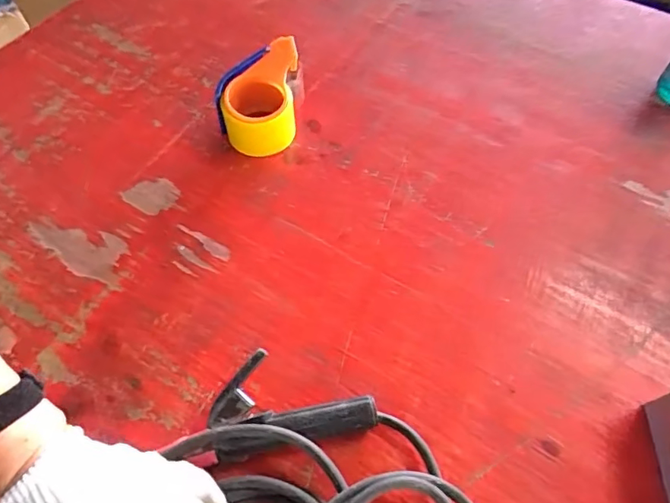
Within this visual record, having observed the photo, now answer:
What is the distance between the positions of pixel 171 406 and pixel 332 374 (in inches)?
6.54

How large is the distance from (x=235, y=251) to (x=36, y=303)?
0.23 meters

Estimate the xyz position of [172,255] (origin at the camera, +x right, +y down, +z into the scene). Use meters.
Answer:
(-0.194, 0.005, 0.599)

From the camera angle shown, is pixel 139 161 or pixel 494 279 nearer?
pixel 494 279

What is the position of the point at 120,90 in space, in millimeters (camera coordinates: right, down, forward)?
(-320, -241, 746)

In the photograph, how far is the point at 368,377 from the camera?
52.0 centimetres

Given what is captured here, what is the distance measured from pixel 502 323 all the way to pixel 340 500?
0.855 ft

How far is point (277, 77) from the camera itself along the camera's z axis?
0.67 m

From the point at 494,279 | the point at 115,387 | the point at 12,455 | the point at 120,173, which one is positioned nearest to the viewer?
the point at 12,455

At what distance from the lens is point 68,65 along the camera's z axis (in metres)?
0.78

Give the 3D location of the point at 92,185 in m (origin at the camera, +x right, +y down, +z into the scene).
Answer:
(-0.322, -0.087, 0.664)

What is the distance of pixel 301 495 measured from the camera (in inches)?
17.45

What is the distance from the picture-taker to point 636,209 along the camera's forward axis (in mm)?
637

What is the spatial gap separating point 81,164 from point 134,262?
19.1cm

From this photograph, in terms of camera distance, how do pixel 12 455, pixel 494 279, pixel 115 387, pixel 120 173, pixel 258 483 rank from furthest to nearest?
pixel 120 173
pixel 494 279
pixel 115 387
pixel 258 483
pixel 12 455

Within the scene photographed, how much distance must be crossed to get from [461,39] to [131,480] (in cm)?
78.0

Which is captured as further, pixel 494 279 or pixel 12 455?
pixel 494 279

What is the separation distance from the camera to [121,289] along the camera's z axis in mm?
572

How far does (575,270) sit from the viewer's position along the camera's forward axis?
0.58m

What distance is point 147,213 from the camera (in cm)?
62.9

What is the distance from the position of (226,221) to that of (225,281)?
8.3cm

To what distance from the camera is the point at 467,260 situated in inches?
23.31

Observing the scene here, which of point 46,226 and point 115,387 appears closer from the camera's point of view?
point 115,387
